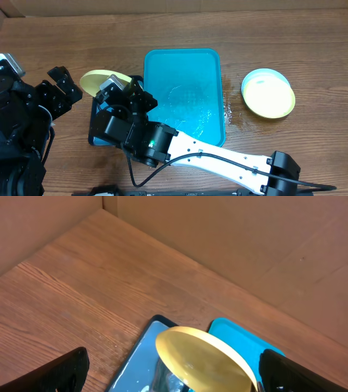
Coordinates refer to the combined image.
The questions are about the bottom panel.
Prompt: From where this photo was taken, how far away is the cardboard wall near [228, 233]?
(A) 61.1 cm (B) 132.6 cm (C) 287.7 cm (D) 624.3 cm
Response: A

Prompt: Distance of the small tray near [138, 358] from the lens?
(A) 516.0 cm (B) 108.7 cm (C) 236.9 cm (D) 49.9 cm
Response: D

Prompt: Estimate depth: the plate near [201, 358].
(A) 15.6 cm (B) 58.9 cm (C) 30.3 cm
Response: C

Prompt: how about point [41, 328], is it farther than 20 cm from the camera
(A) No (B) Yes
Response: B

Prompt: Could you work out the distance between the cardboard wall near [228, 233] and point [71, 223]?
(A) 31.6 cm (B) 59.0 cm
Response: B

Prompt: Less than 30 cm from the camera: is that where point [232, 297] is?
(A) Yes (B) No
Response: B

